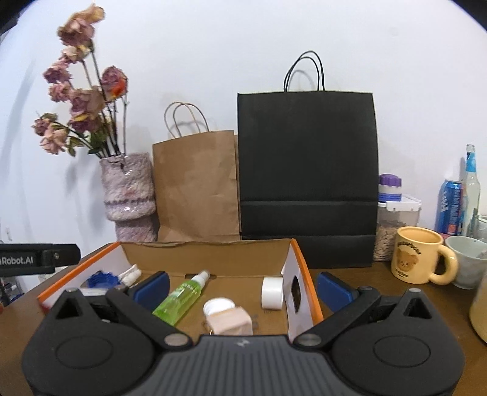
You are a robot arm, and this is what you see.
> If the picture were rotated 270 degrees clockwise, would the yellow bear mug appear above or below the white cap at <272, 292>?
Above.
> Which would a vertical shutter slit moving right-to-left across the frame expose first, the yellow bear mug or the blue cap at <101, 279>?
The yellow bear mug.
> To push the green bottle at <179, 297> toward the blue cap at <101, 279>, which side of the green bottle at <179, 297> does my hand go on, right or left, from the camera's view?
Right.
